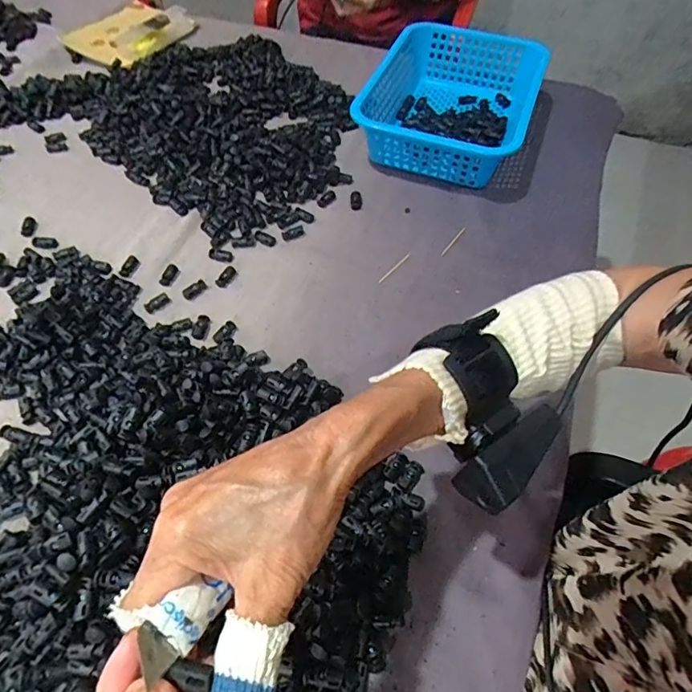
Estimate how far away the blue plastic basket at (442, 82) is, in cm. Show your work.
Edges: (355, 97), (525, 139)
Real size ≈ 25.2 cm
Apparent size = sqrt((525 - 355)^2 + (139 - 97)^2) = 175 px
Focal length ≈ 490 px
Distance from the camera = focal length * real size / apparent size = 490 * 25.2 / 175 = 70.6 cm
